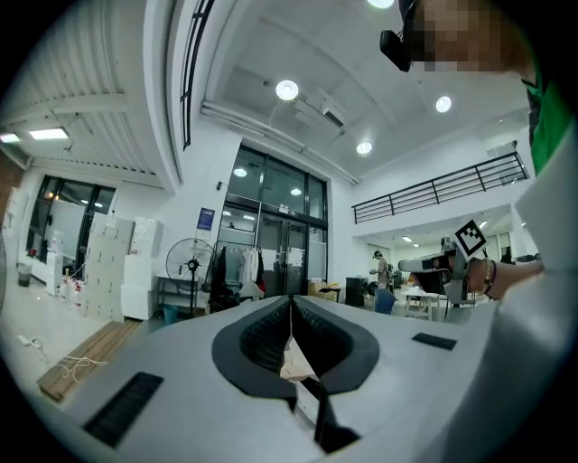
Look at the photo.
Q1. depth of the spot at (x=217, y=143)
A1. Approximately 300.8 centimetres.

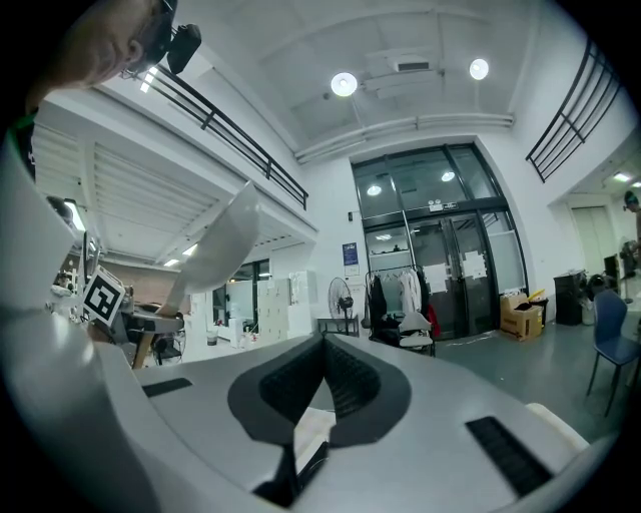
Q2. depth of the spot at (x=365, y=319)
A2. Approximately 269.9 centimetres.

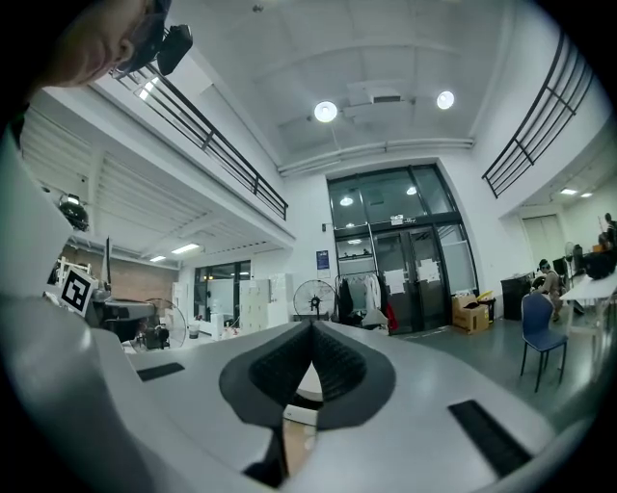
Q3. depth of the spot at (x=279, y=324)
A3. Approximately 296.1 centimetres.

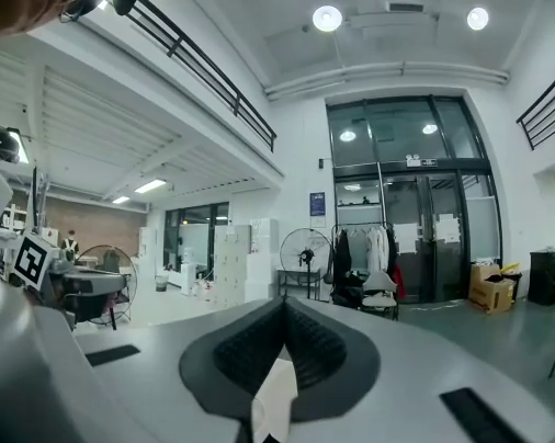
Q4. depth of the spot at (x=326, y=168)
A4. Approximately 315.1 centimetres.

